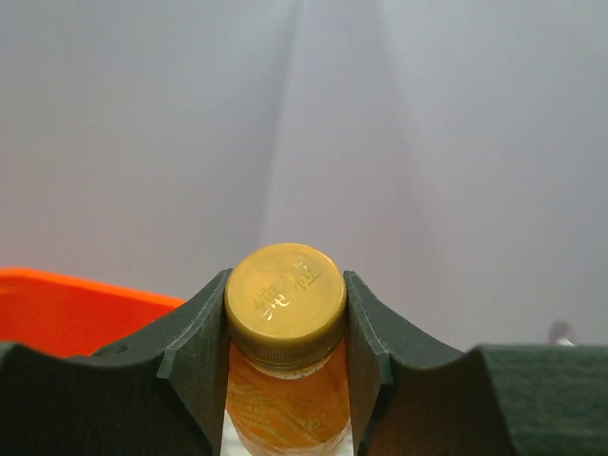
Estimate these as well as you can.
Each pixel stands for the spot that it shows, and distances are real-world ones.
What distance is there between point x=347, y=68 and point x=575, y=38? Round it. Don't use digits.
thirty-nine centimetres
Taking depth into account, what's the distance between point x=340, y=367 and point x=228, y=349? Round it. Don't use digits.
four centimetres
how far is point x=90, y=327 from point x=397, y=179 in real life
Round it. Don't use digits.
fifty-seven centimetres
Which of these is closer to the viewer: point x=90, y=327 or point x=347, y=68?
point x=90, y=327
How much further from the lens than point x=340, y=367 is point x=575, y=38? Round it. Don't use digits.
forty-one centimetres
